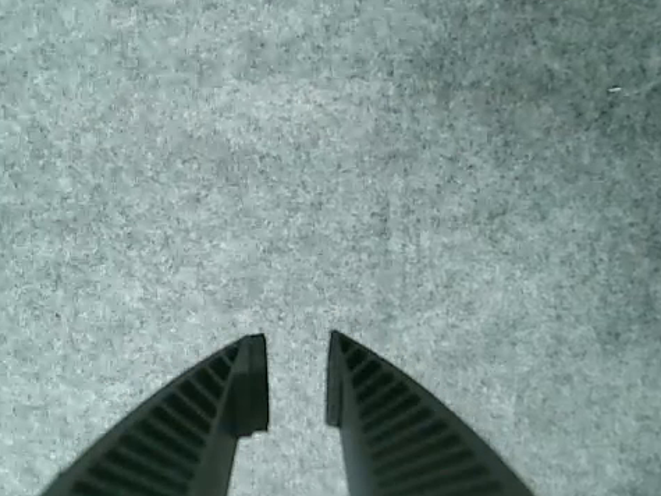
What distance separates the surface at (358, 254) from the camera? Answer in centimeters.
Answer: 25.7
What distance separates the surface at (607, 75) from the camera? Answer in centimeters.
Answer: 23.7
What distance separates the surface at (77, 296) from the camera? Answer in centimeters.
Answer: 27.5
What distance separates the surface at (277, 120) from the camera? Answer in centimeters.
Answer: 25.3
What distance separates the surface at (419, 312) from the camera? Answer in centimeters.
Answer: 25.7
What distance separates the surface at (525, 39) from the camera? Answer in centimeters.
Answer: 23.9
